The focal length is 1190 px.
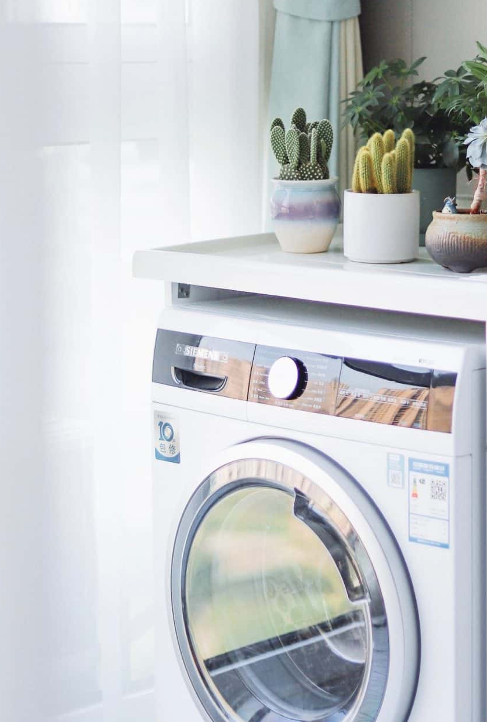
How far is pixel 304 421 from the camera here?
1.71 meters

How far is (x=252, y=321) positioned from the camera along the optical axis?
70.7 inches

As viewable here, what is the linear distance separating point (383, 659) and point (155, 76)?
3.52ft

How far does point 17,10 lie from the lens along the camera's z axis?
708 millimetres

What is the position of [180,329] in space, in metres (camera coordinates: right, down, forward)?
(-0.10, -0.05, 1.88)

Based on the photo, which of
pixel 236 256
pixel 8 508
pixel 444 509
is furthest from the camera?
pixel 236 256

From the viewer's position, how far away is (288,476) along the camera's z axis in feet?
5.57

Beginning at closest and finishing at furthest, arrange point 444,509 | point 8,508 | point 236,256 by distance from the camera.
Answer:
point 8,508, point 444,509, point 236,256

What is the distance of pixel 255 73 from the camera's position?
7.29 ft

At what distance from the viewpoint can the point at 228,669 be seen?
6.09 feet

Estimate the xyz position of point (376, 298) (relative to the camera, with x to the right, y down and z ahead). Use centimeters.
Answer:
(18, -9, 165)

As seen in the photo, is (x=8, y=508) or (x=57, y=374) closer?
(x=8, y=508)

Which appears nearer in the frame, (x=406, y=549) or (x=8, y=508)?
(x=8, y=508)

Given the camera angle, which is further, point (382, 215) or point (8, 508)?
point (382, 215)

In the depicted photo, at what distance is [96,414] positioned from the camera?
6.75 feet

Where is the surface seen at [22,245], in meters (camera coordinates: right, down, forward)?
(-0.14, -0.07, 0.74)

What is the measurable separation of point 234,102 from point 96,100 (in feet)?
1.08

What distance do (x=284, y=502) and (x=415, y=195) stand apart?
1.68 feet

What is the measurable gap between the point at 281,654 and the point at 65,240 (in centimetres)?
73

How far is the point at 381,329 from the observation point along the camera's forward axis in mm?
1718

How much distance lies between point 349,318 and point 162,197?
0.49 meters

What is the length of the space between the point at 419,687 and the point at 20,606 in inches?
37.0

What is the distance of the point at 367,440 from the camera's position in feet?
5.37
